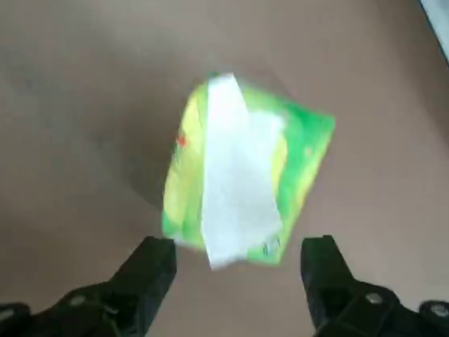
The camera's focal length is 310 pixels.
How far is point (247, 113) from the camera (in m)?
0.22
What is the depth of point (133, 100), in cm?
24.9
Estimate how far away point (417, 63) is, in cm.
31.7
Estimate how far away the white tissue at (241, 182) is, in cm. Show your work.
Physical size ≈ 11.8 cm
Edges: (241, 258), (242, 97)
Apparent size = √((242 - 241)² + (258 - 97)²) = 161 px
Depth = focal length × physical size / apparent size = 310 × 11.8 / 161 = 22.7 cm
